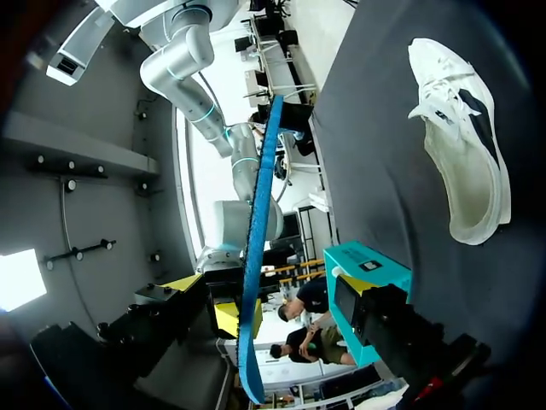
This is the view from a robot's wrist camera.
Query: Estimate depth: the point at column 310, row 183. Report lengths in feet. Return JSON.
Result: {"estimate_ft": 10.4}
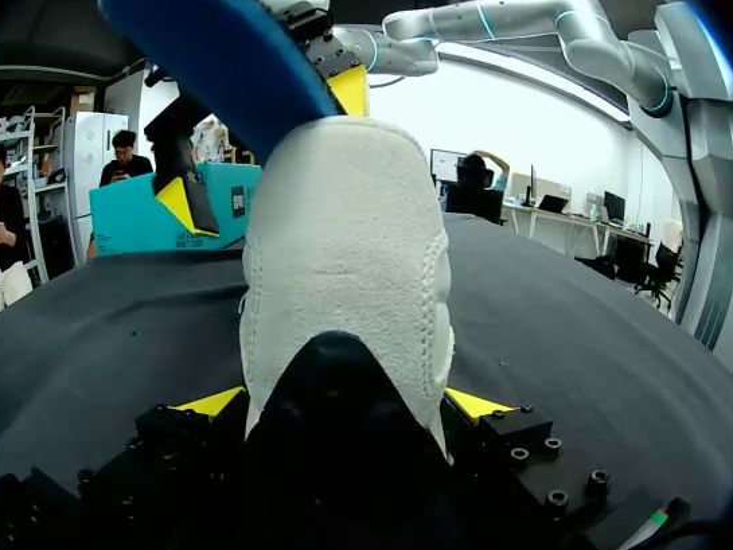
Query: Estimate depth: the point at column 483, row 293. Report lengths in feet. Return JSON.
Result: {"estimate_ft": 0.9}
